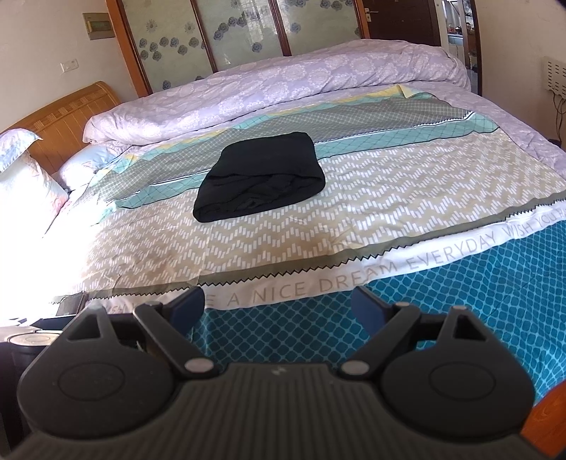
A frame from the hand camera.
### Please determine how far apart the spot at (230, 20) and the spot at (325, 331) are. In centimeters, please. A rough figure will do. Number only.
229

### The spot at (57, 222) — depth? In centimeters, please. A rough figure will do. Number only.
66

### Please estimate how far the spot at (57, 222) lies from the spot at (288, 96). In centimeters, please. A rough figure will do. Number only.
96

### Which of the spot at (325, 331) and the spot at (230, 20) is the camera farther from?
spot at (230, 20)

